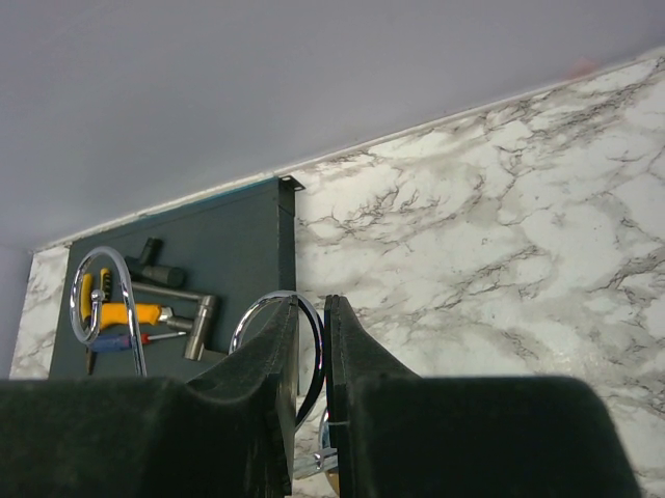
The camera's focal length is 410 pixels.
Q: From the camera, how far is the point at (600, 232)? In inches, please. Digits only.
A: 16.1
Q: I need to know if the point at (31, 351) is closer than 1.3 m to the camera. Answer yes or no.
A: yes
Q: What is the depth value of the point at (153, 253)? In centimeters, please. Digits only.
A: 61.2
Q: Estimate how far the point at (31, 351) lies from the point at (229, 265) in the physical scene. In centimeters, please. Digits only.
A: 50.8
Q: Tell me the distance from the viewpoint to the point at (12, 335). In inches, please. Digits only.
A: 32.8
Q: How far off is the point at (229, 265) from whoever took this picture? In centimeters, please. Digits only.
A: 55.2
